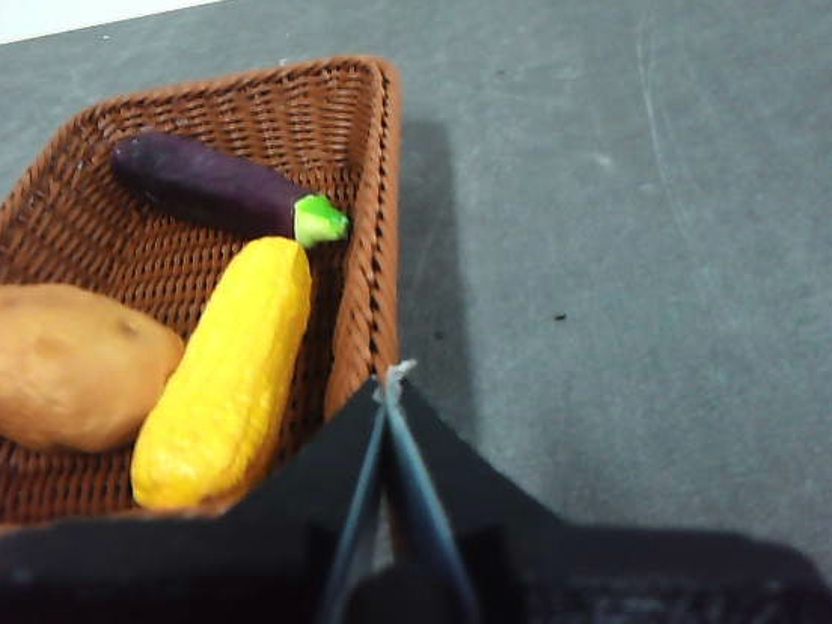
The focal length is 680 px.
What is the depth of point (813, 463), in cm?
22.1
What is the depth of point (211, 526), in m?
0.06
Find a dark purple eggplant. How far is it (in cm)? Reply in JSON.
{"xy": [208, 184], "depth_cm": 34.0}
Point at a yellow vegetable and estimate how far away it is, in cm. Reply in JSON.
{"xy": [231, 368], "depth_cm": 23.0}
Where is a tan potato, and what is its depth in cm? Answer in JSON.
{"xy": [58, 365], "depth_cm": 23.0}
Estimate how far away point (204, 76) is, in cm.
56.8
